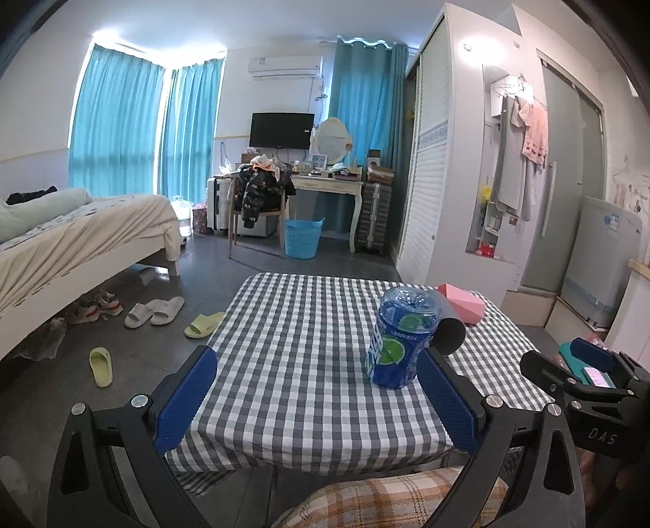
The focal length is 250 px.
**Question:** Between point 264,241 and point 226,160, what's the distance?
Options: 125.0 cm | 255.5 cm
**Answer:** 125.0 cm

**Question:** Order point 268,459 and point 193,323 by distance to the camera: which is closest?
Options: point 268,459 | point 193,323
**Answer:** point 268,459

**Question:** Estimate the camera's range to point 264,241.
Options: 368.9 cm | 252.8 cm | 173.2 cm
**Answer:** 252.8 cm

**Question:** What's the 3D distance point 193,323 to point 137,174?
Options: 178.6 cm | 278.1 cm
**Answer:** 278.1 cm

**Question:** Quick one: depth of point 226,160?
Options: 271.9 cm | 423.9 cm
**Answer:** 271.9 cm

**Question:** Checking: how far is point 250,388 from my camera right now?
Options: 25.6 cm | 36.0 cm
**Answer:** 25.6 cm

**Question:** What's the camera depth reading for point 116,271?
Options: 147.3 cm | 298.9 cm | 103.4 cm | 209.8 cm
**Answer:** 103.4 cm

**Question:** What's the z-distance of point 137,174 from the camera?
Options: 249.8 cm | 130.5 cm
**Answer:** 249.8 cm

